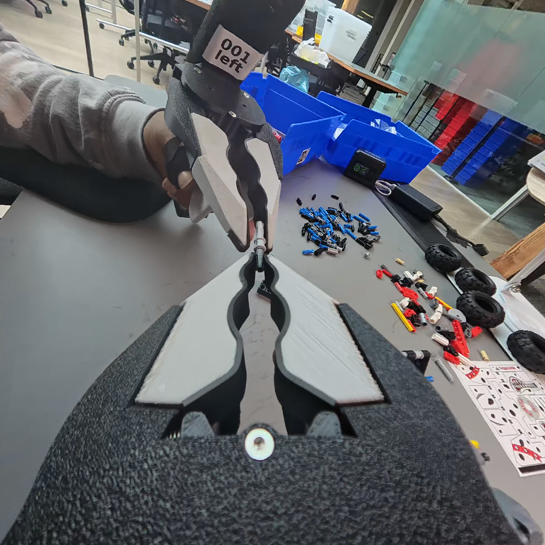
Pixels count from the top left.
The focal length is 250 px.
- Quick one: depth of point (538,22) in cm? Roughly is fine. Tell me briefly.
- 328 cm from the camera.
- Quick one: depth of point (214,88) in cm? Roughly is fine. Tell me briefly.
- 20 cm from the camera.
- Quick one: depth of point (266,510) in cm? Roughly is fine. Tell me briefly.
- 4 cm from the camera.
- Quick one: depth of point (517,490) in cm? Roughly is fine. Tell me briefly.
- 21 cm from the camera.
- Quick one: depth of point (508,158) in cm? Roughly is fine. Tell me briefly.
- 379 cm from the camera.
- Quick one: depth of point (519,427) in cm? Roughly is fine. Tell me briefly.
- 26 cm from the camera.
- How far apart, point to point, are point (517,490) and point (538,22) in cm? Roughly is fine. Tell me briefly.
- My estimate is 531 cm.
